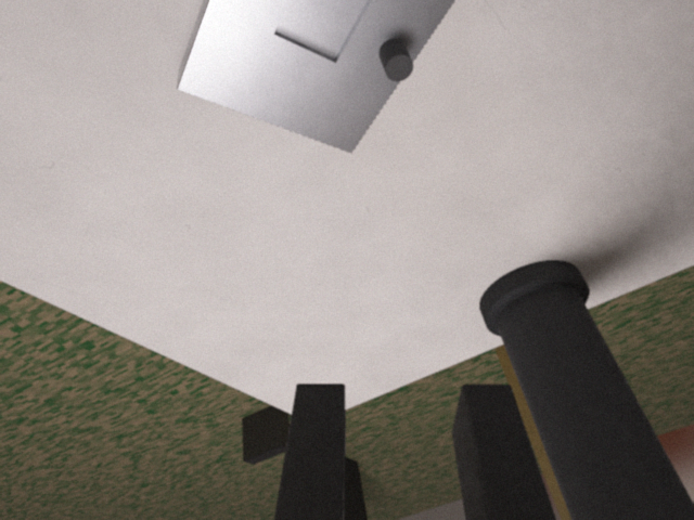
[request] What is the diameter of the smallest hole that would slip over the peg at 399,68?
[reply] 0.5 inches
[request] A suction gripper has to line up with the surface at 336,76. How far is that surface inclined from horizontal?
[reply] 0 deg
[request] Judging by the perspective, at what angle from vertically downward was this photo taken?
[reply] 51 deg
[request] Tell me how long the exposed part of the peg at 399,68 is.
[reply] 0.6 inches
